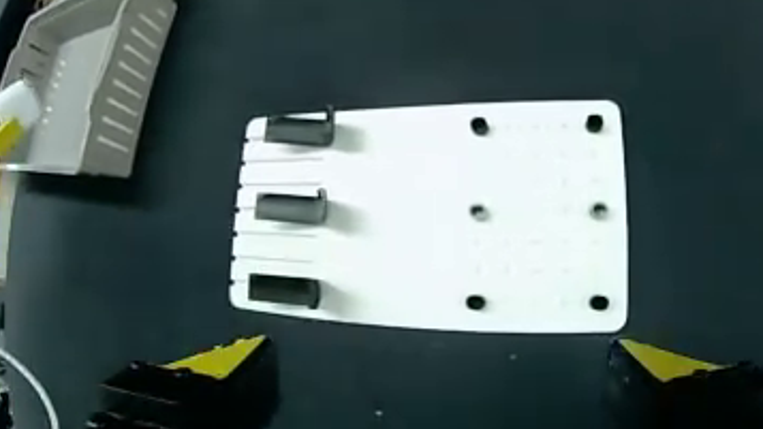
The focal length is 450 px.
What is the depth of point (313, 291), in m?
0.30
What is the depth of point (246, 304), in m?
0.33
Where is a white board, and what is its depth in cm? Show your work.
Location: (449, 214)
Edge pixels: (429, 107), (429, 327)
Span in the image = 327 - 107 = 220 px
Physical span ~ 15.7 cm
Depth = focal length * physical span / span in the image = 450 * 15.7 / 220 = 32.1 cm
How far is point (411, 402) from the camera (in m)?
0.29
